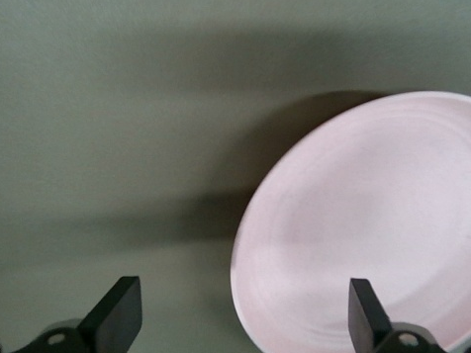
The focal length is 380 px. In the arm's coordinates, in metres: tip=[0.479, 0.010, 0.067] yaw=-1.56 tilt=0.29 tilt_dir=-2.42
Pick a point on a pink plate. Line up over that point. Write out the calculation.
Pink plate: pixel (414, 194)
Where the gripper would land: (227, 223)
Offset right in the image ≈ 0.123 m
Offset up in the image ≈ 0.009 m
Image right, in the arm's axes = (cos(yaw), sin(yaw)) = (cos(-1.56), sin(-1.56)) = (0.011, -1.000)
Image up, in the arm's axes = (-sin(yaw), cos(yaw)) = (1.000, 0.011)
Move = offset right · image right + offset up · image up = 0.123 · (0.011, -1.000) + 0.009 · (1.000, 0.011) = (0.010, -0.123) m
Target = tip + move = (0.479, 0.010) + (0.010, -0.123) = (0.489, -0.113) m
Length of the move = √(0.010² + (-0.123)²) = 0.123 m
Lined up before the move (within 0.02 m)? 0.123 ≥ 0.02, so no
